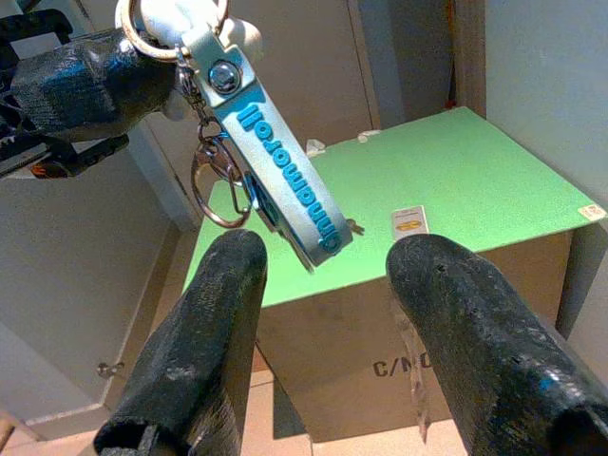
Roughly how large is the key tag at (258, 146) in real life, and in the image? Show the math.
Actual size ≈ 8.1 cm
Endpoints: (187, 31), (327, 258)
Size in the image = √((327 - 187)² + (258 - 31)²) = 267 px
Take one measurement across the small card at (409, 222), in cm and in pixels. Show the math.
Actual size ≈ 5.0 cm
Endpoints: (393, 226), (426, 219)
Size in the image = √((426 - 393)² + (226 - 219)²) = 34 px
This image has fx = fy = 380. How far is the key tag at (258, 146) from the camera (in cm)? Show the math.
Distance = focal length · actual size / size in the image = 380 · 8.1 / 267 = 11.5 cm
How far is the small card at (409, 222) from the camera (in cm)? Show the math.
Distance = focal length · actual size / size in the image = 380 · 5.0 / 34 = 55.9 cm
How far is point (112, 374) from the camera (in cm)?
111.2
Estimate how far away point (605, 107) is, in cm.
44.6
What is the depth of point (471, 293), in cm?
7.0
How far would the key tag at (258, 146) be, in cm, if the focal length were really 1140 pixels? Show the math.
Distance = focal length · actual size / size in the image = 1140 · 8.1 / 267 = 34.6 cm
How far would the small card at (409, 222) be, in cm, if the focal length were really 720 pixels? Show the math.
Distance = focal length · actual size / size in the image = 720 · 5.0 / 34 = 105.9 cm
